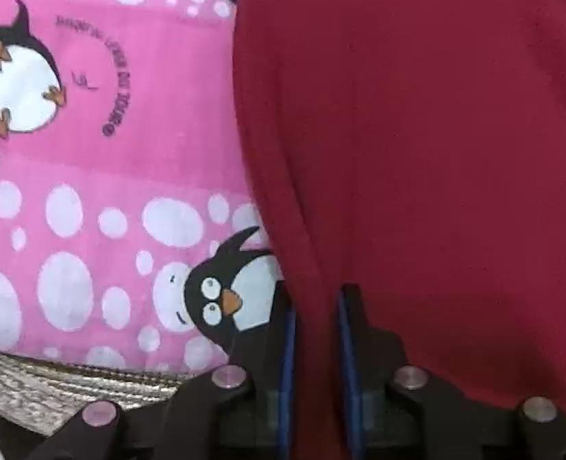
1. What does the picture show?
A gripper's dark jaws are at a fold of dark red fabric, beside pink fabric printed with penguins and white spots.
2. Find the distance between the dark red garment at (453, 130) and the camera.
17.4 cm
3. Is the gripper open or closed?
Nearly closed, with fabric between the jaws.
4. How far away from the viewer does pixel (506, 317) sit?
15.6 cm
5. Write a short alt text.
Black gripper jaws at the edge of a red cloth next to a pink cartoon-print cloth.
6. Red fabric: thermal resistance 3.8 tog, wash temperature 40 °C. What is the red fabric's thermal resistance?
The red fabric's thermal resistance is 3.8 tog.
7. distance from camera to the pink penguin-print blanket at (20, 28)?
12.3 cm
